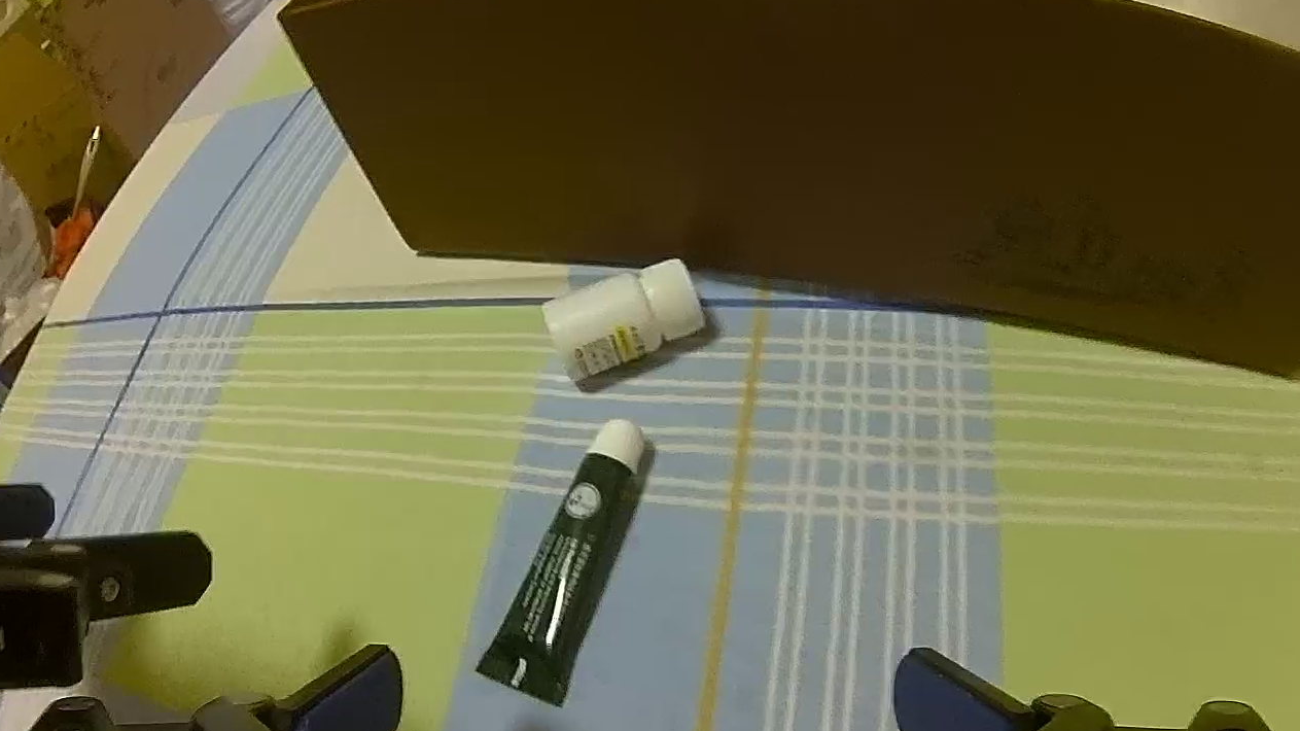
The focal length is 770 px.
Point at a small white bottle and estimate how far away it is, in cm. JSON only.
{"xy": [611, 321], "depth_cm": 23.6}
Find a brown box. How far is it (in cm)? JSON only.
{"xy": [1184, 159], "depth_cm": 14.9}
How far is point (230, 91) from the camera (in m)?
0.427
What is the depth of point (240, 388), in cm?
28.5
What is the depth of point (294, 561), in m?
0.239
